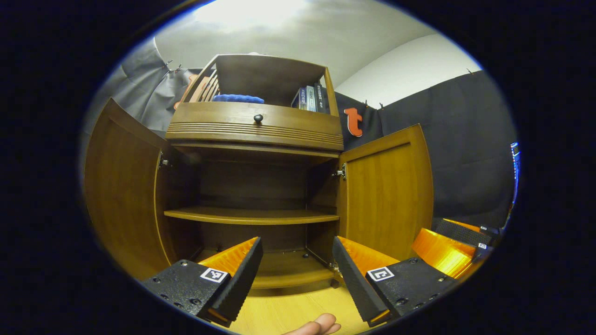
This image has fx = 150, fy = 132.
How far is the point at [229, 166] away from the shoe cabinet at [254, 186]?
roughly 0.153 m
The point at [277, 259] — depth?
roughly 0.526 m
Does the camera see the shoe cabinet at [254, 186] at a greater distance than the point at [401, 163]? Return a boolean.
true
Guess how far the point at [238, 131] is from the lens.
roughly 0.338 m
What's the distance from my viewpoint to the point at [267, 75]?
roughly 0.599 m
How much farther from the camera is the point at [229, 166] than the point at [341, 150]?
roughly 0.212 m
